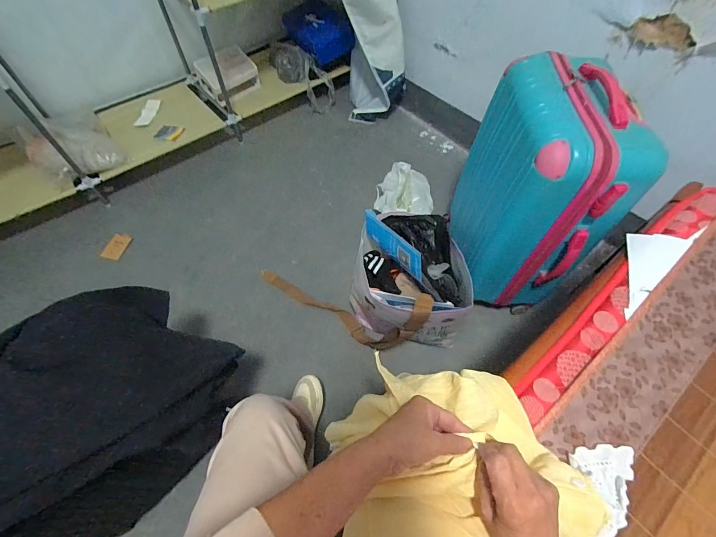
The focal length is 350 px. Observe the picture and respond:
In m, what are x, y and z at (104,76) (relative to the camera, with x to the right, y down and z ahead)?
(-1.044, -0.791, 1.431)

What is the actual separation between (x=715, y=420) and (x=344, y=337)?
2.636 ft

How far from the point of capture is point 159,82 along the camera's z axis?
1564 millimetres

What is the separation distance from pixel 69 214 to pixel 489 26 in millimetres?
1642

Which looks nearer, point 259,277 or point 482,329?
point 482,329

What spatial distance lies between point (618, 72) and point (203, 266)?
4.604 ft

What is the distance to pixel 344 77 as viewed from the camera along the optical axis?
162.4 cm

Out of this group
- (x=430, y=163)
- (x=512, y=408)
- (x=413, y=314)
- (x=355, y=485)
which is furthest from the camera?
(x=430, y=163)

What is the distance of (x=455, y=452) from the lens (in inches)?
14.58

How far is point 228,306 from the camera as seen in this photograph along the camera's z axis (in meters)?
1.15

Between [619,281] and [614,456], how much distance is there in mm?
317

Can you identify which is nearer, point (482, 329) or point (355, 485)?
point (355, 485)

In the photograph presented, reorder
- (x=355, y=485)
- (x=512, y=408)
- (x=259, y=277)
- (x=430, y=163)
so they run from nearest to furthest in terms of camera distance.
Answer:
(x=355, y=485) → (x=512, y=408) → (x=259, y=277) → (x=430, y=163)

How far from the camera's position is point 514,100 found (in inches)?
30.42

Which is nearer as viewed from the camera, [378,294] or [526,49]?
[378,294]

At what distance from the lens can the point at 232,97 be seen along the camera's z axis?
154.1 centimetres

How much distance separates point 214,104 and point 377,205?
93.0cm

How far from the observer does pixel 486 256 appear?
0.91 meters

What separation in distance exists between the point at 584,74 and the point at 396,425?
0.83 m

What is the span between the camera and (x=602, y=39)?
0.95m

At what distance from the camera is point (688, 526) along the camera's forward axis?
1.485 feet

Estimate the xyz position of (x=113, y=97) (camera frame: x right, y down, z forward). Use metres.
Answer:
(-1.048, -0.734, 1.491)

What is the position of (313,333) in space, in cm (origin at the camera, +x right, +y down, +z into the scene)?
(-14.1, 20.5, 109.5)
